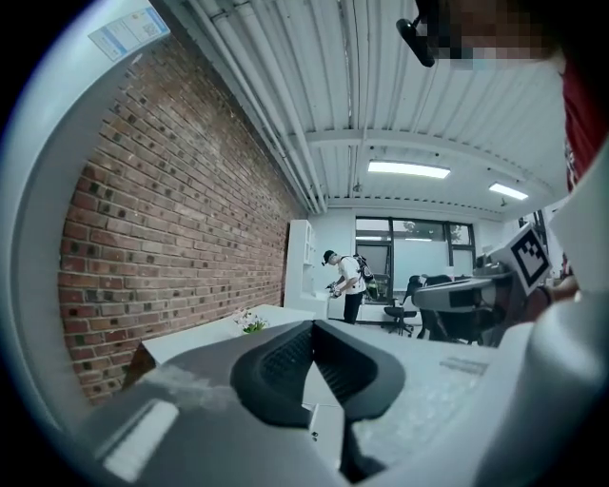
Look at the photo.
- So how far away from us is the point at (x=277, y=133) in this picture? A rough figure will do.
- 129 cm
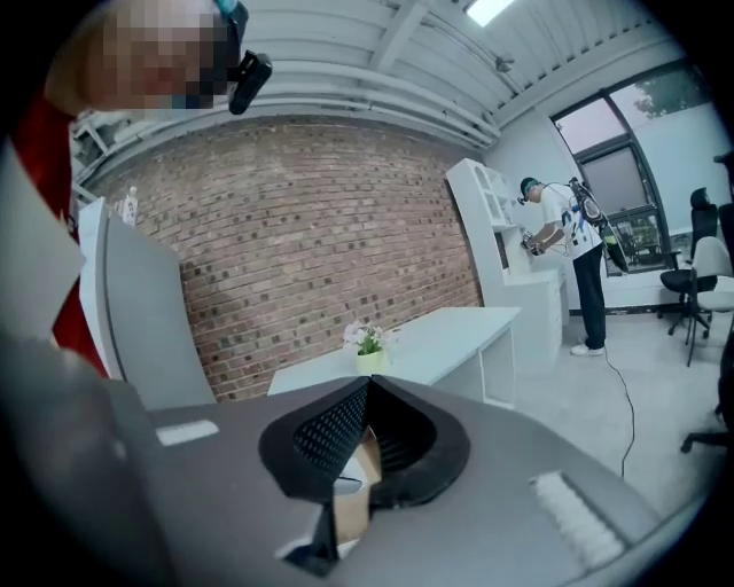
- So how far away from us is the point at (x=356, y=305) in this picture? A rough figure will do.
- 103 cm
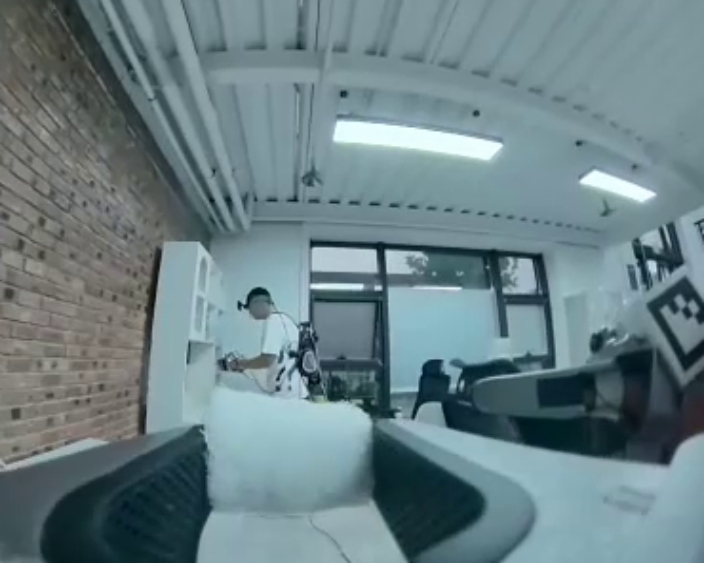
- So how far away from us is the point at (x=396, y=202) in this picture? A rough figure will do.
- 331 cm
